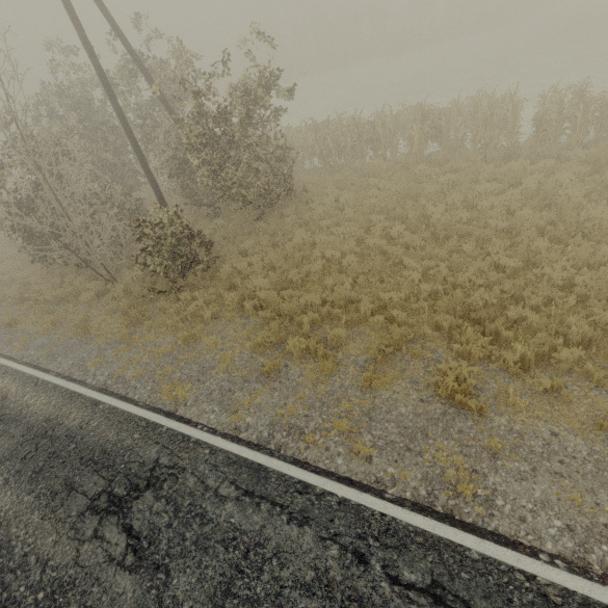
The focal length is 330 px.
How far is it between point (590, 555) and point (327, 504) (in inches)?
132

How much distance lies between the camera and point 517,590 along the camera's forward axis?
402 centimetres

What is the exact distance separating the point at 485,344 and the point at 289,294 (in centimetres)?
501

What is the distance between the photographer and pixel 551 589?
3976 millimetres

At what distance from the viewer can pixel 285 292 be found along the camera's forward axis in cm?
946

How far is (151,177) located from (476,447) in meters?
12.8

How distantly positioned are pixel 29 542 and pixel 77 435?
2079 mm

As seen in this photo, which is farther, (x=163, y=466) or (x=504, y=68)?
(x=504, y=68)

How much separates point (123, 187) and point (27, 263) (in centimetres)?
736

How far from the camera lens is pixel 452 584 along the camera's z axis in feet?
13.7

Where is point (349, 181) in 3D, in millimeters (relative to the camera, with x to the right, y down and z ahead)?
(1898, -5136, 14128)

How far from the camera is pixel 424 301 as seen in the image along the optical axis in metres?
8.13

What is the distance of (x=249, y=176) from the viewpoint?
11664 millimetres

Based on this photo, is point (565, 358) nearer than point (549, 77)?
Yes

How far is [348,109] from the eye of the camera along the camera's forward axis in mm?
25203

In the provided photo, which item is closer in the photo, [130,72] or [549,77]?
[130,72]

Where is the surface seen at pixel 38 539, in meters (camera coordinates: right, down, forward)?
(-4.75, 4.23, 5.72)

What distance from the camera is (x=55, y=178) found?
11761 mm

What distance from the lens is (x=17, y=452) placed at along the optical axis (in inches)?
290

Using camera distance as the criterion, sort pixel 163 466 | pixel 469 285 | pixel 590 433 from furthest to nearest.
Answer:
1. pixel 469 285
2. pixel 163 466
3. pixel 590 433

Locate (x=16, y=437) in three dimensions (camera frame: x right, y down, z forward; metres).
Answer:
(-6.97, 3.22, 7.76)

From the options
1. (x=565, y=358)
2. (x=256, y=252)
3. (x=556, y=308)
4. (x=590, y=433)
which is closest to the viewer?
(x=590, y=433)
